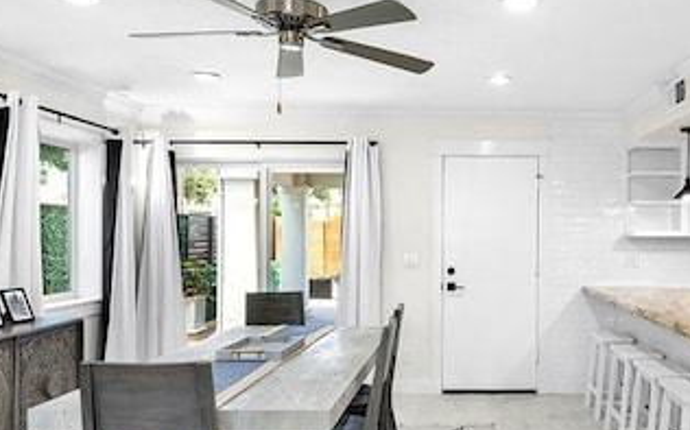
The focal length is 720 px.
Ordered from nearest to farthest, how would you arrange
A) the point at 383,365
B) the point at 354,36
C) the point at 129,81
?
the point at 383,365
the point at 354,36
the point at 129,81

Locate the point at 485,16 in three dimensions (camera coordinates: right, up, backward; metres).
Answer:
(0.69, 0.95, -3.45)

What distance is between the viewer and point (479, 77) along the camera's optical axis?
15.5 feet

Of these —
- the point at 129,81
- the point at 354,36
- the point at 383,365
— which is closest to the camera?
the point at 383,365

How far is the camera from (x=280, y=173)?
248 inches

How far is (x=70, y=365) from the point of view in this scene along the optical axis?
172 inches

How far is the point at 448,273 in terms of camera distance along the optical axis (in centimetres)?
591

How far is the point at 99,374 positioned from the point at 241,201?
4288mm

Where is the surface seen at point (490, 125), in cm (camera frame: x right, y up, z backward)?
(122, 74, -591)

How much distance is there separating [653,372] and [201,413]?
2502 mm

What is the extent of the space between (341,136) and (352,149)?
0.25 m

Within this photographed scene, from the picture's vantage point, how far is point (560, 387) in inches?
225

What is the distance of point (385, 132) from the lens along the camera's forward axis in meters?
6.03

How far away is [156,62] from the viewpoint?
4.75m

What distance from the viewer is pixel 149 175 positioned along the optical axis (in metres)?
5.96

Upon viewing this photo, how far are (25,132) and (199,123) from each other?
1831 mm

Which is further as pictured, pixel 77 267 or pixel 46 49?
pixel 77 267

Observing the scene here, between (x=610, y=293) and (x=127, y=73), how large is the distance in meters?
3.66

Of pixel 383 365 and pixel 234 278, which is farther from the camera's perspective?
pixel 234 278

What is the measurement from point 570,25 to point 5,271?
3.34 meters

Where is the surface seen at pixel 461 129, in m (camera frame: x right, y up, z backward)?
(0.99, 0.71, -5.94)

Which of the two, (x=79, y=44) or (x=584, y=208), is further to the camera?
(x=584, y=208)

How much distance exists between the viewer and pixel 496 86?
4967 millimetres
